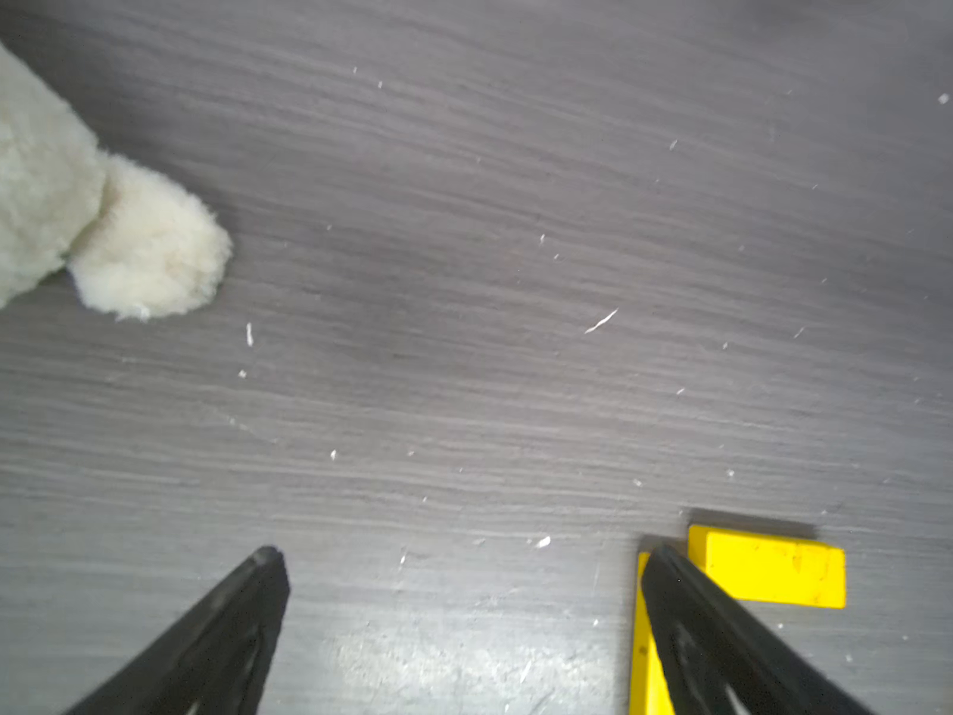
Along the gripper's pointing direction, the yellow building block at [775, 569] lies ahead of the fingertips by 8 centimeters.
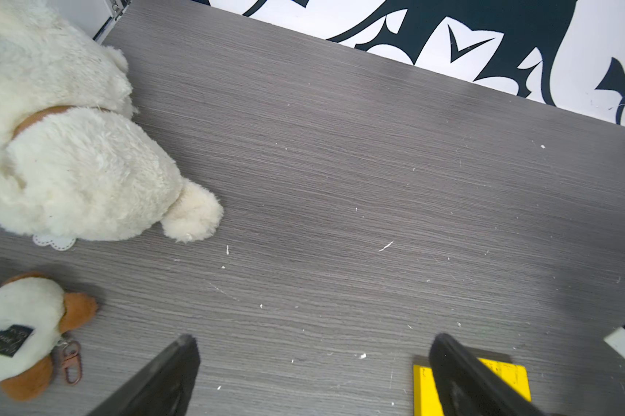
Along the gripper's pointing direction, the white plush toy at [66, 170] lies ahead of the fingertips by 11 centimeters.
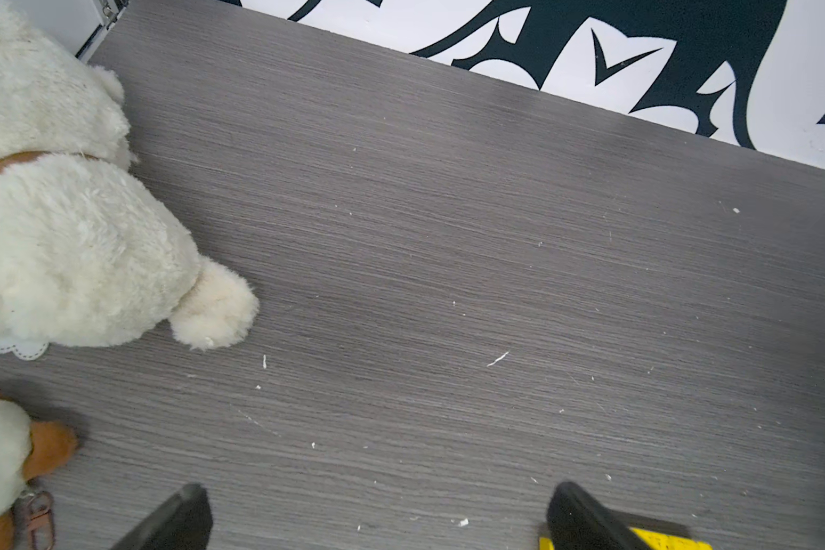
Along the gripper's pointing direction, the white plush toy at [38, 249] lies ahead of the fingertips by 11 centimeters.
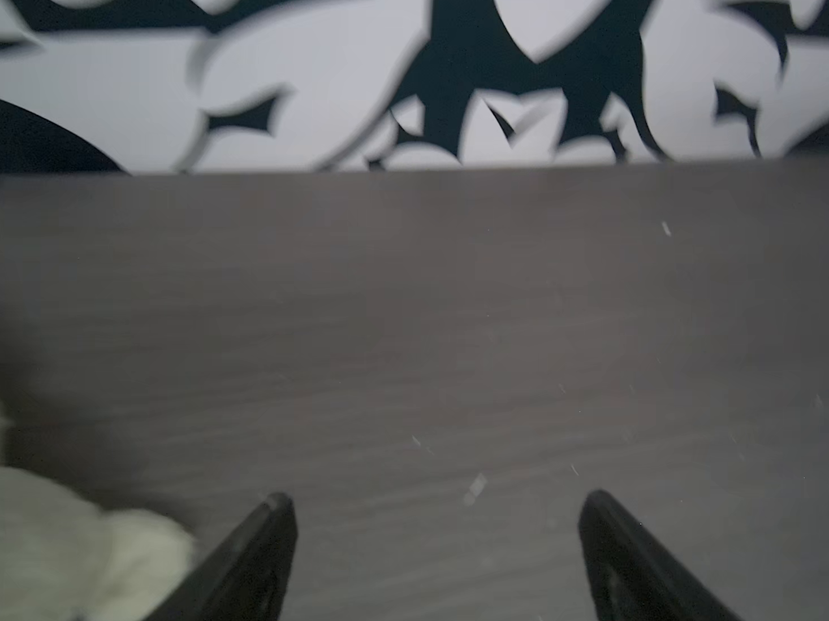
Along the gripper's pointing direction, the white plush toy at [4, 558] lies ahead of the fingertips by 5 centimeters.
